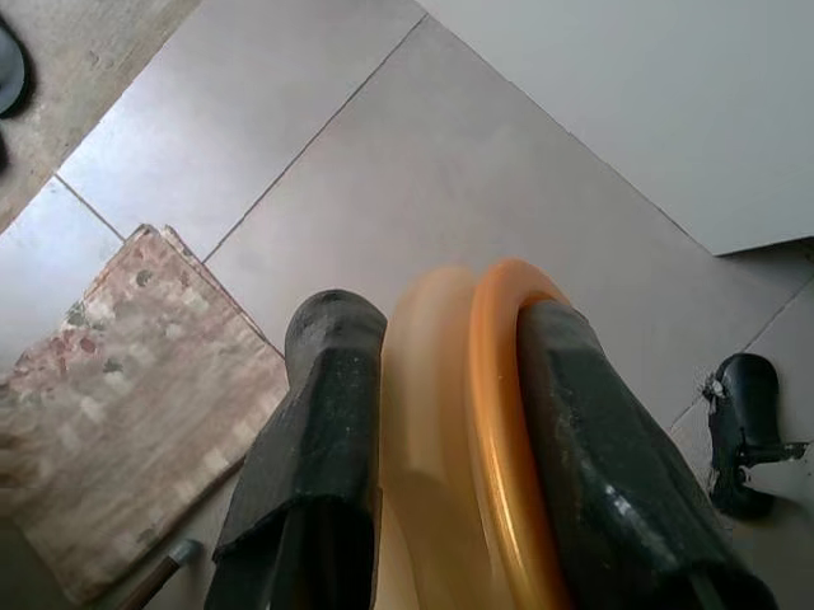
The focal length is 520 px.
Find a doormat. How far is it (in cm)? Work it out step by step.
Position in the image: (134, 409)
Endpoints: (47, 338), (200, 498)
Apparent size = sqrt((200 - 47)**2 + (498 - 338)**2) = 221 px
Actual size ~ 30.4 cm
Distance from the camera = focal length * actual size / apparent size = 520 * 30.4 / 221 = 71.5 cm
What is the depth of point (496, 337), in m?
0.08
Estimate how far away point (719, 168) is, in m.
0.49
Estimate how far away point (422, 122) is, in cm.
67.6
